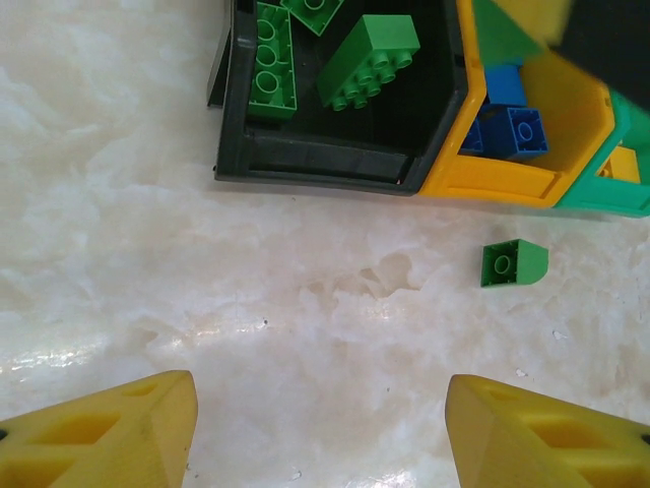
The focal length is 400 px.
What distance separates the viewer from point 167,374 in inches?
3.47

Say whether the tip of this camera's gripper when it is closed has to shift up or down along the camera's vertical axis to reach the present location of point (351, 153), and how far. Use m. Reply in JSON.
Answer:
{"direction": "up", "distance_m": 0.085}

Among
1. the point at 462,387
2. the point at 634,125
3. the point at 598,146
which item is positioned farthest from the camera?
the point at 634,125

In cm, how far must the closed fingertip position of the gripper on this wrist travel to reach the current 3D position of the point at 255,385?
13.1

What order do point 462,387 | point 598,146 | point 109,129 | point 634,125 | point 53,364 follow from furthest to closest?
point 634,125 > point 598,146 > point 109,129 > point 53,364 > point 462,387

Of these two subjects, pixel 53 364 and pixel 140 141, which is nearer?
pixel 53 364

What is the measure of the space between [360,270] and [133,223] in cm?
13.2

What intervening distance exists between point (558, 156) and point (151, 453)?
0.302 m

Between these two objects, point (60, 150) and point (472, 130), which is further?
point (472, 130)

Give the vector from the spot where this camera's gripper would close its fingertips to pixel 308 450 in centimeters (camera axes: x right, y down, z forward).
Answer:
(-0.6, 7.7, 12.5)

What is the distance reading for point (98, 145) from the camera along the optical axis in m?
0.203

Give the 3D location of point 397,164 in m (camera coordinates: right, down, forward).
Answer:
(0.045, -0.048, 0.229)

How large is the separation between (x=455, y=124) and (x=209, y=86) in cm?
13.8

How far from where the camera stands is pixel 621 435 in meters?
0.064

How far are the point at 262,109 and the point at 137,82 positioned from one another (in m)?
0.069

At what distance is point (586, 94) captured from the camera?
0.853ft

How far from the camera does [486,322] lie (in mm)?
285

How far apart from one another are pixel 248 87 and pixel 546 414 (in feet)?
0.525

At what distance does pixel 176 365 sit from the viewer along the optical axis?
200 millimetres

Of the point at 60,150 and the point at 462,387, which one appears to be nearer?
the point at 462,387

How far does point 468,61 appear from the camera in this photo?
206mm

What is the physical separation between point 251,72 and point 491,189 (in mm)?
174

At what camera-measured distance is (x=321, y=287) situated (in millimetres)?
238

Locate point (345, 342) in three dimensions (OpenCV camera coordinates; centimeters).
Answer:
(1.6, 5.6, 23.9)

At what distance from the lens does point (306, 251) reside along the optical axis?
0.782 ft

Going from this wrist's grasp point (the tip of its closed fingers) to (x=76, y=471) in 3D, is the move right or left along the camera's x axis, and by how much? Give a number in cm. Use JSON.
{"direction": "left", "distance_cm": 3.4}

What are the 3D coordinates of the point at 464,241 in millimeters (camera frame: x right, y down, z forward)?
(106, -4, 290)
